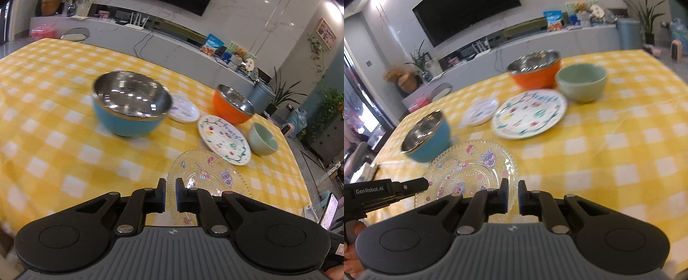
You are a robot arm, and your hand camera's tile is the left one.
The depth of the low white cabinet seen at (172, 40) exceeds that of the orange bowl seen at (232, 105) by 103 centimetres.
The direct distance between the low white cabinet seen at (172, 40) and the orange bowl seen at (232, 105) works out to 140 centimetres.
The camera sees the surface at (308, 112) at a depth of 186 centimetres.
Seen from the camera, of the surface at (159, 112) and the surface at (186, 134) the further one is the surface at (186, 134).
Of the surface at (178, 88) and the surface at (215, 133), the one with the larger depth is the surface at (178, 88).
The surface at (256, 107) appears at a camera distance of 153 centimetres.
